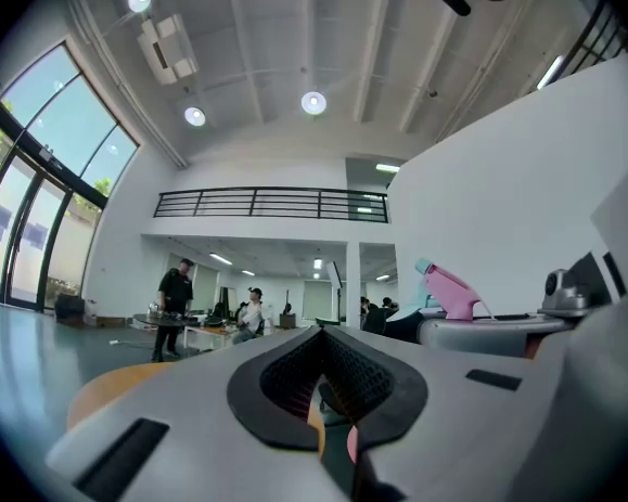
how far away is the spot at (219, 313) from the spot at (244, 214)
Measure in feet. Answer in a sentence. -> The Euclidean distance from the spot at (244, 214) to the spot at (219, 313) measures 15.7 feet.
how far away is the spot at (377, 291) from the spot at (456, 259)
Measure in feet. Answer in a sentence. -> The Euclidean distance from the spot at (456, 259) to the spot at (377, 291) measures 18.7 feet.
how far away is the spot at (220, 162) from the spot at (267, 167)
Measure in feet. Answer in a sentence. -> The Euclidean distance from the spot at (267, 167) to the spot at (220, 162) measures 4.7 feet.
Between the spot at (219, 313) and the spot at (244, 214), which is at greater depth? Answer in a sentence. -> In terms of distance to the camera, between the spot at (219, 313) and the spot at (244, 214) the larger belongs to the spot at (219, 313).
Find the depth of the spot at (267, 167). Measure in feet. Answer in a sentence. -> Seen from the camera, the spot at (267, 167) lies at a depth of 12.3 feet.
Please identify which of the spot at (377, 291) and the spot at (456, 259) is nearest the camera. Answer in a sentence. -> Of the spot at (377, 291) and the spot at (456, 259), the one in front from the camera's view is the spot at (456, 259).
